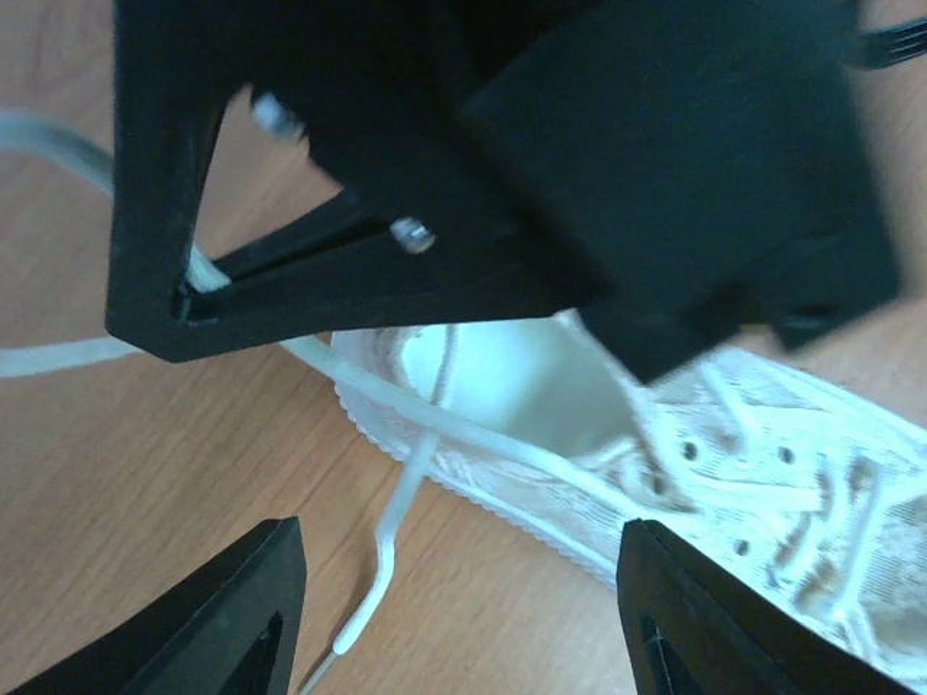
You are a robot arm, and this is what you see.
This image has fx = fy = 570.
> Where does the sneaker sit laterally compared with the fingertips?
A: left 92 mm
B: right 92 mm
B: right 92 mm
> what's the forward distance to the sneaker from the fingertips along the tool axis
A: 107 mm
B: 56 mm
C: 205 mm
B: 56 mm
